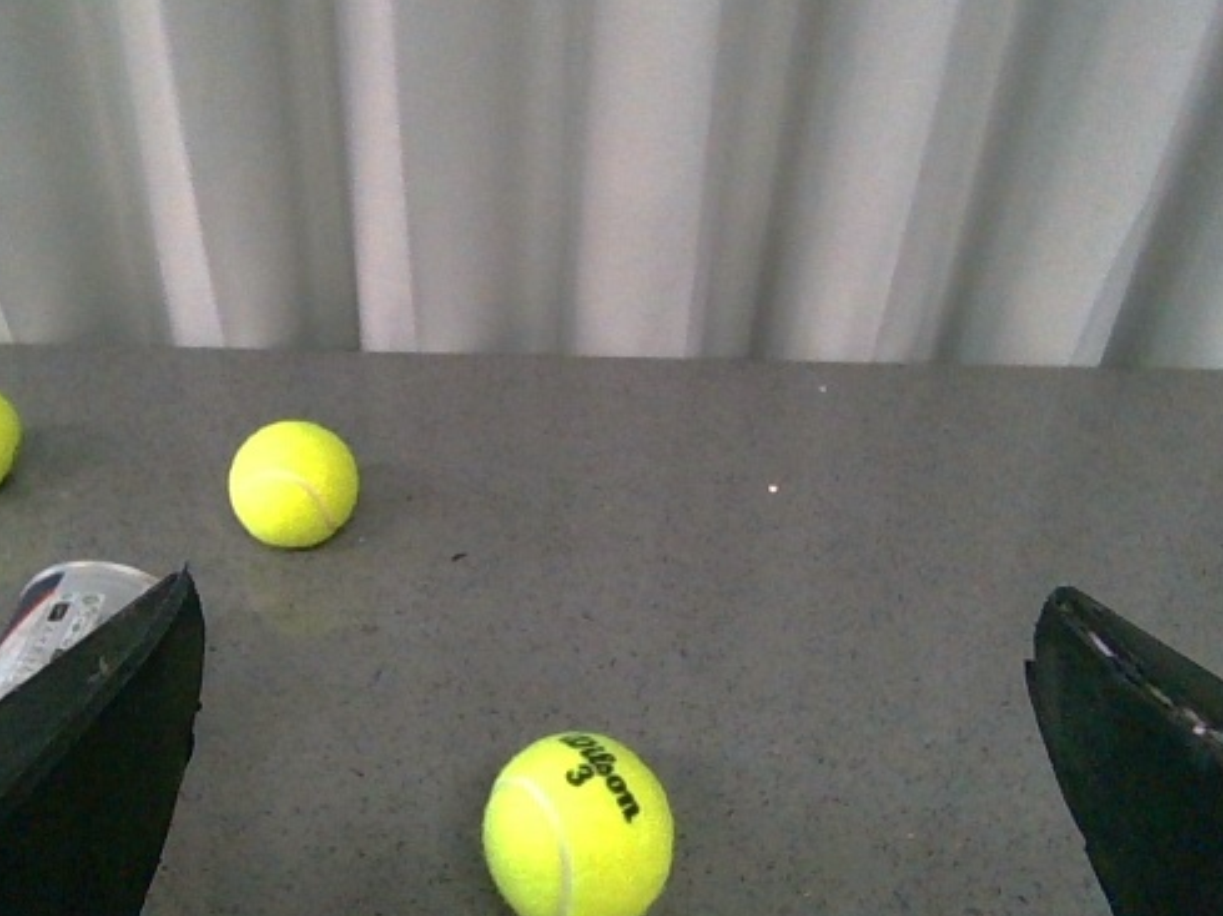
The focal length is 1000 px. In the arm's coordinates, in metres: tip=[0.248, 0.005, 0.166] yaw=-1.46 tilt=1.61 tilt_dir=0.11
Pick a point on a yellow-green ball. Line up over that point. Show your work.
Yellow-green ball: at (575, 832)
Going straight down, the gripper lands: below the picture
Gap right in the picture ≈ 0.006 m
Gap up in the picture ≈ 0.132 m
Picture right, in the arm's axes = (cos(yaw), sin(yaw)) = (cos(-1.46), sin(-1.46)) = (0.111, -0.994)
Picture up, in the arm's axes = (-sin(yaw), cos(yaw)) = (0.994, 0.111)
Move = gap right × picture right + gap up × picture up = 0.006 × (0.111, -0.994) + 0.132 × (0.994, 0.111) = (0.132, 0.009) m
New position = tip + move = (0.248, 0.005) + (0.132, 0.009) = (0.380, 0.014) m
Length of the move = √(0.132² + 0.009²) = 0.132 m
Lined up to begin with (within 0.02 m)? 0.132 ≥ 0.02, so no
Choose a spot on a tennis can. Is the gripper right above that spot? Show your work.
Tennis can: at (53, 622)
Going straight down, the gripper lands: below the picture
Gap right in the picture ≈ -0.196 m
Gap up in the picture ≈ 0.223 m
Picture right, in the arm's axes = (cos(yaw), sin(yaw)) = (cos(-1.46), sin(-1.46)) = (0.111, -0.994)
Picture up, in the arm's axes = (-sin(yaw), cos(yaw)) = (0.994, 0.111)
Move = gap right × picture right + gap up × picture up = -0.196 × (0.111, -0.994) + 0.223 × (0.994, 0.111) = (0.200, 0.220) m
New position = tip + move = (0.248, 0.005) + (0.200, 0.220) = (0.448, 0.225) m
Length of the move = √(0.200² + 0.220²) = 0.297 m
Lined up (within 0.02 m)? 0.297 ≥ 0.02, so no
